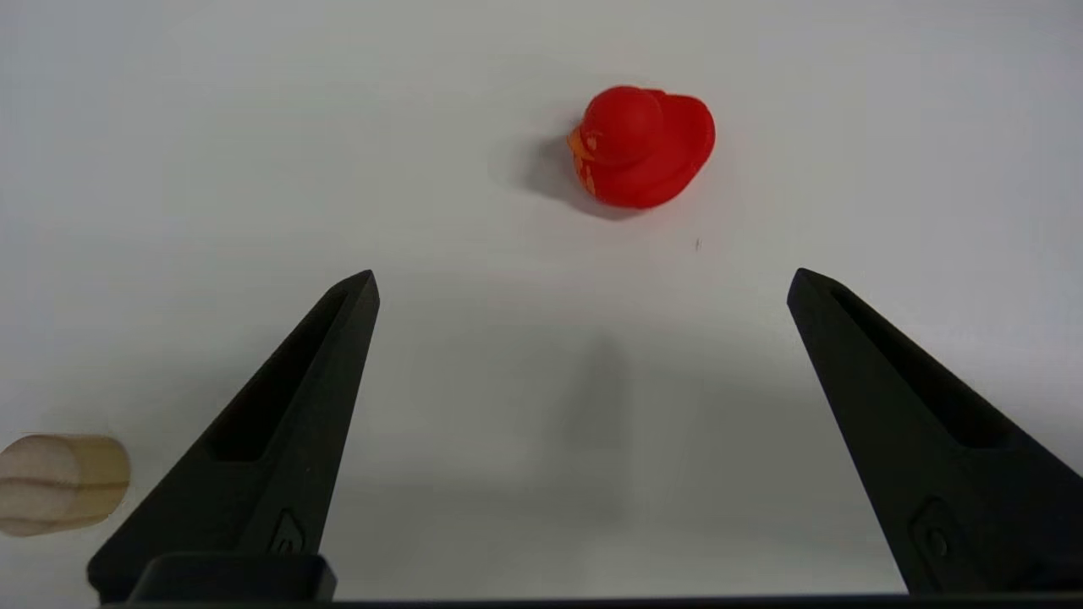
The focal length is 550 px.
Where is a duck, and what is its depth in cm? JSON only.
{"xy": [640, 140], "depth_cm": 17.7}
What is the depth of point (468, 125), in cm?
22.1
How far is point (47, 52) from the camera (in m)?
0.243
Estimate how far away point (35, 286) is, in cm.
21.7
